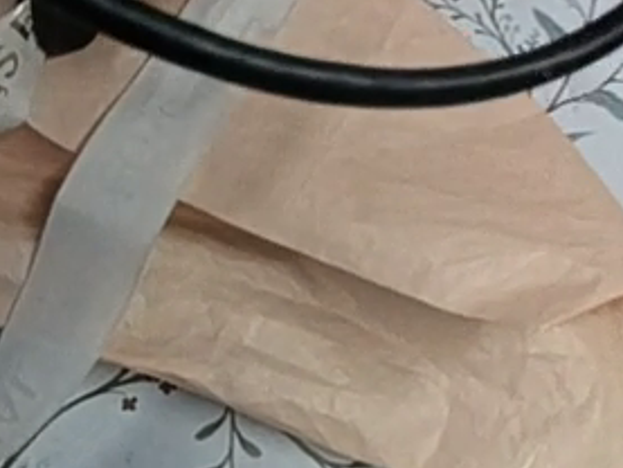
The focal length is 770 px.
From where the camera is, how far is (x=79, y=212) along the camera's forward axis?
168 millimetres

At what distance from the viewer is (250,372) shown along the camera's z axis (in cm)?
17.6

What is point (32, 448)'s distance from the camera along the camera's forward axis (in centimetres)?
17.2

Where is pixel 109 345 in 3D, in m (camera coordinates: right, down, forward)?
(-0.046, 0.026, 0.173)

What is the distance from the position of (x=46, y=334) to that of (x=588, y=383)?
136mm

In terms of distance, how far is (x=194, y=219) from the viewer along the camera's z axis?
17.7 centimetres

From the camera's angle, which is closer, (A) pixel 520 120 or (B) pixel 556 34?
(A) pixel 520 120

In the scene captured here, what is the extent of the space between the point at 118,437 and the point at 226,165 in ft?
0.232

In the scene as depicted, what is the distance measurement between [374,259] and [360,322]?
0.025m

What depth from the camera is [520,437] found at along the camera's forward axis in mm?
185

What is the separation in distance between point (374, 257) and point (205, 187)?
40 mm

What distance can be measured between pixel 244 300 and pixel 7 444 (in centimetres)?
6.7

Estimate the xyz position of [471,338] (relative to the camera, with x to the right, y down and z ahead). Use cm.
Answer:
(3.9, 2.6, 18.5)

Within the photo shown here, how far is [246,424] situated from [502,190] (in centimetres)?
8.3

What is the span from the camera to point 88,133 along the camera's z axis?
0.170 m

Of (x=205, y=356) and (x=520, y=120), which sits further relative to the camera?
(x=520, y=120)

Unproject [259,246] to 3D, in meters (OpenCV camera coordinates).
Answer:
(-0.012, 0.003, 0.181)

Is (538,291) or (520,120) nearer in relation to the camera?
(538,291)

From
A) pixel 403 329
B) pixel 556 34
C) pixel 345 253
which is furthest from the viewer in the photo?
pixel 556 34

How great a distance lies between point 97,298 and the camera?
0.171m

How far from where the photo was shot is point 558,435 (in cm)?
18.7

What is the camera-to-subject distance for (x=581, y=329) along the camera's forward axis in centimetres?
19.2

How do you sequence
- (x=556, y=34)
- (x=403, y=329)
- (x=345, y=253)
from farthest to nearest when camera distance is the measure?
(x=556, y=34), (x=403, y=329), (x=345, y=253)
